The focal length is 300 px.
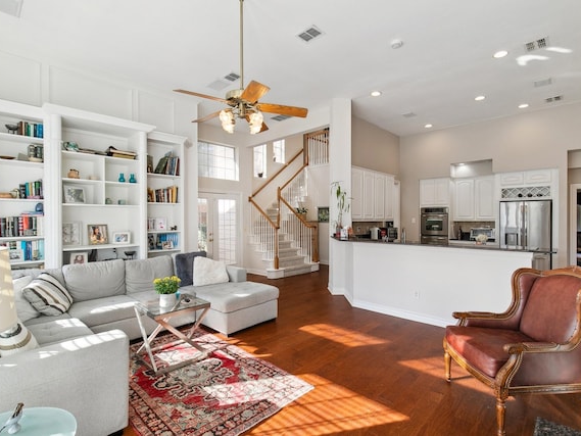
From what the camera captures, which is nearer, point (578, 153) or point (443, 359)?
point (443, 359)

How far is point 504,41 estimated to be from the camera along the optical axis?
3.58m

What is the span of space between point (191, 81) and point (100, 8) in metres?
1.66

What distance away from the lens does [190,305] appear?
3.01 meters

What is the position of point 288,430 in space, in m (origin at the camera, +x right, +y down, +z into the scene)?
(-0.01, 1.45, 2.04)

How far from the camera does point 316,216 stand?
8996 mm

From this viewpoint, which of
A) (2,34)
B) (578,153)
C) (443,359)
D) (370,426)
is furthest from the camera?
(578,153)

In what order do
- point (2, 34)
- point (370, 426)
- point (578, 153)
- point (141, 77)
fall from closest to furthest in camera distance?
point (370, 426) → point (2, 34) → point (141, 77) → point (578, 153)

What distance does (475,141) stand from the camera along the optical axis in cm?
669

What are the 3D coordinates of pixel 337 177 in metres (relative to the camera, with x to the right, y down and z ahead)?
(0.87, -0.75, 5.53)

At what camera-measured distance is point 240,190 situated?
7.52 metres

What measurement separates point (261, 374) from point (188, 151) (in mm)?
4119

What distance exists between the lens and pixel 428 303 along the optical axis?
13.2 ft

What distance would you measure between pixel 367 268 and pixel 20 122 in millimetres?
5050

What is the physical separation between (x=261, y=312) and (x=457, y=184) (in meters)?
5.75

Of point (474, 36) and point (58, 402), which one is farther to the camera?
point (474, 36)

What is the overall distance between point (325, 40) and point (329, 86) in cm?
133

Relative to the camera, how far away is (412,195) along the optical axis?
25.3 ft

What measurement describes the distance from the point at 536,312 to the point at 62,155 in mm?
5576

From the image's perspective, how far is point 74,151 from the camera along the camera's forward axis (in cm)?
409

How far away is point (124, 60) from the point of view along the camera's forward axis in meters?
4.11

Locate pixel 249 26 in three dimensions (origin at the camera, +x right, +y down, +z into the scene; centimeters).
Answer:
(-45, -213, 335)

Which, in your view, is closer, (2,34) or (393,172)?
(2,34)
